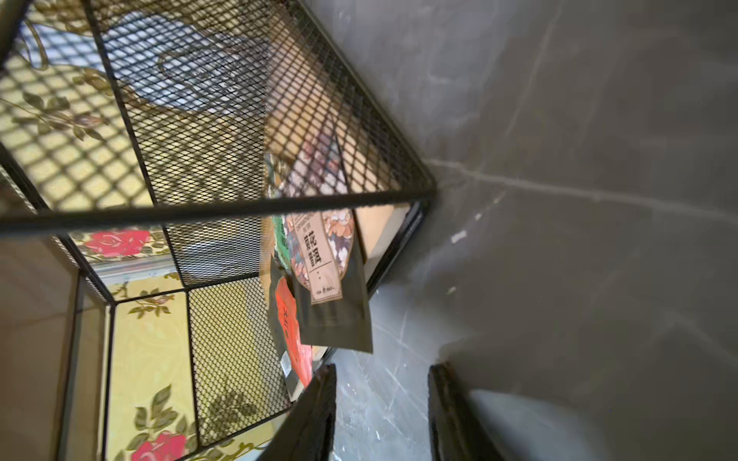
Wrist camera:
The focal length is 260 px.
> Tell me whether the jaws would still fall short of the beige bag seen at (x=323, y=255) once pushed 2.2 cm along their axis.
yes
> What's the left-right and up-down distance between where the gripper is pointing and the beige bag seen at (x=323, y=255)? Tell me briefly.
Slide 2.5 cm to the left and 2.5 cm up.
